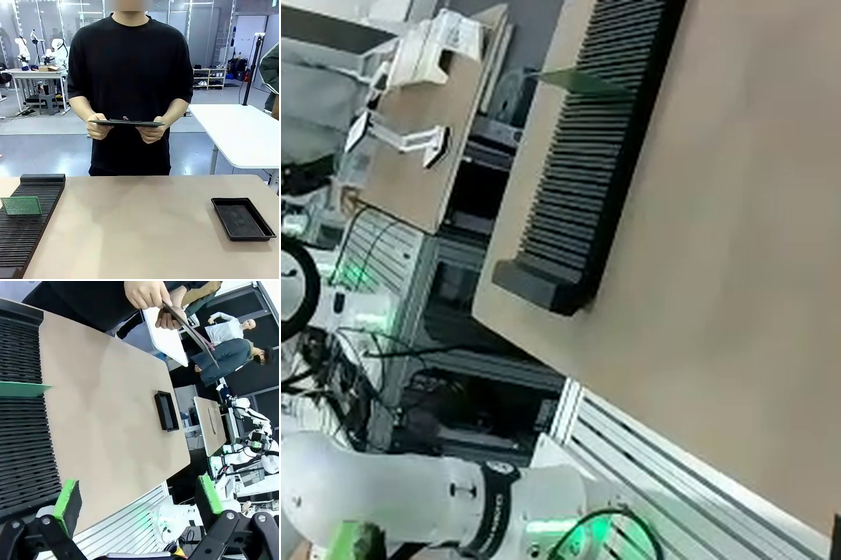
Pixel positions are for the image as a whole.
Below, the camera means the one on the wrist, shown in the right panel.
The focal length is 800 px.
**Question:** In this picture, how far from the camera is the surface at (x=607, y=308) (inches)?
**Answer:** The depth is 32.2 inches.

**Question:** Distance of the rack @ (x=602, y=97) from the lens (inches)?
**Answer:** Looks like 35.4 inches.

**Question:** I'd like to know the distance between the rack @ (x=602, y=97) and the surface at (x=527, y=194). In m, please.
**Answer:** That's roughly 0.190 metres.

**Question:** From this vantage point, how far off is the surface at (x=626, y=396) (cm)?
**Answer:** That's 74.7 centimetres.

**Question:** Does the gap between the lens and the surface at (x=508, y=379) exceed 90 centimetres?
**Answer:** yes

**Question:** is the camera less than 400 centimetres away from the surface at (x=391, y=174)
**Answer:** yes

